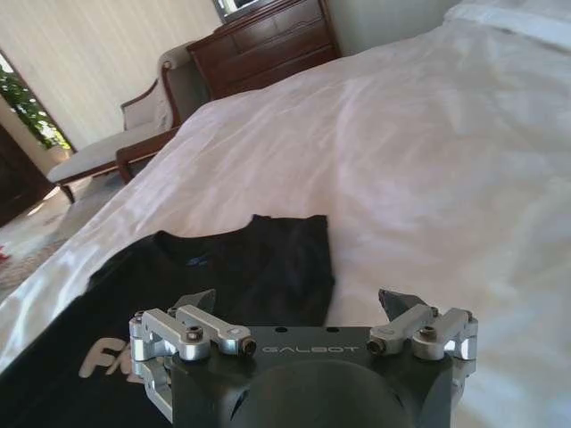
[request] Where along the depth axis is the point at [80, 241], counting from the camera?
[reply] 0.76 m
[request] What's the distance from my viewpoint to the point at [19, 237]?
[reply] 3.40 m
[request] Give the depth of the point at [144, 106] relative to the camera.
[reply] 3.54 m
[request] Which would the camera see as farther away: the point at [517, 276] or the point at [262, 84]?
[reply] the point at [262, 84]
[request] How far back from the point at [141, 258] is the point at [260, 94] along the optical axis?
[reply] 0.74 m
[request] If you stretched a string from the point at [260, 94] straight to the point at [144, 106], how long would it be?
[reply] 2.71 m
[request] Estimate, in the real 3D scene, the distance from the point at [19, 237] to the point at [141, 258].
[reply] 3.72 m
